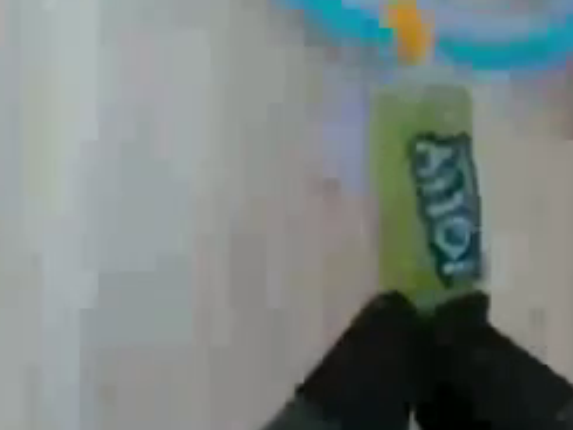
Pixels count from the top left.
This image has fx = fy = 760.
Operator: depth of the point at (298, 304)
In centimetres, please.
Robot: Roughly 14.5 cm.
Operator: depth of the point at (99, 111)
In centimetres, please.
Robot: Roughly 14.6 cm.
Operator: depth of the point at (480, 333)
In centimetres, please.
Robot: Roughly 8.9 cm.
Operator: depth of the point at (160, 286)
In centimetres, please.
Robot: Roughly 14.4 cm.
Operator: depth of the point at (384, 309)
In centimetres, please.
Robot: Roughly 9.8 cm.
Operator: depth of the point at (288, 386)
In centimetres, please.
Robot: Roughly 14.4 cm.
